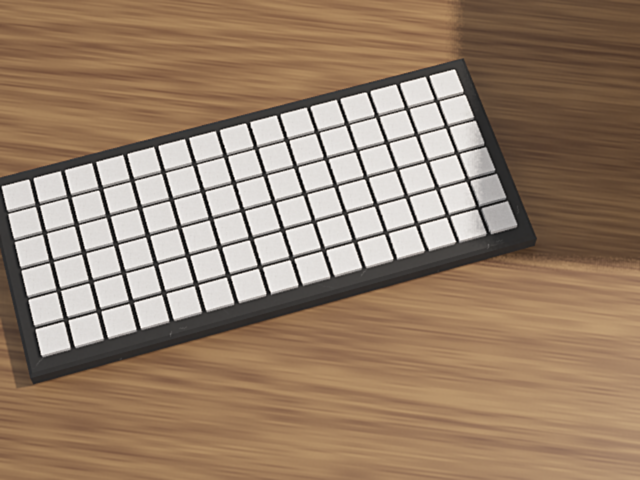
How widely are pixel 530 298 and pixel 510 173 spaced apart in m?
0.077

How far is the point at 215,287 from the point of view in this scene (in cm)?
84.4

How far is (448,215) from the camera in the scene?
2.848 feet

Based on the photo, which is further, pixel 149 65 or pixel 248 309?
pixel 149 65

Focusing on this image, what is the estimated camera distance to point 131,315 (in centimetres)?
83.7

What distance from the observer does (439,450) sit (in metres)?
0.820

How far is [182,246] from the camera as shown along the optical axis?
85.6 cm

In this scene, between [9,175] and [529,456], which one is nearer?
[529,456]

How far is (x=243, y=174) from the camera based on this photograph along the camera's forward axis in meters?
0.876

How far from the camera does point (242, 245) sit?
33.70 inches

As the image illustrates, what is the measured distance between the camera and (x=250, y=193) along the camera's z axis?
2.857 ft

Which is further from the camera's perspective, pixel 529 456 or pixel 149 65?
pixel 149 65

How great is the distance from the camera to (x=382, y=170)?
878 millimetres

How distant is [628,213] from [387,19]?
0.198 meters

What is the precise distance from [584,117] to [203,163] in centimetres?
23.7

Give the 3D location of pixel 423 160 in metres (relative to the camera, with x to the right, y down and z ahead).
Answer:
(0.062, -0.047, 0.882)

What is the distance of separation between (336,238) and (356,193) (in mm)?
32

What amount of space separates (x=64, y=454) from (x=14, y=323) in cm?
8.6

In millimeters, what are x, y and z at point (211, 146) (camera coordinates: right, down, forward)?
(-65, -56, 885)

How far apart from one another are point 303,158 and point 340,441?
0.565 ft

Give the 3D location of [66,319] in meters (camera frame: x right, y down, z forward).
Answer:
(-0.144, 0.045, 0.839)
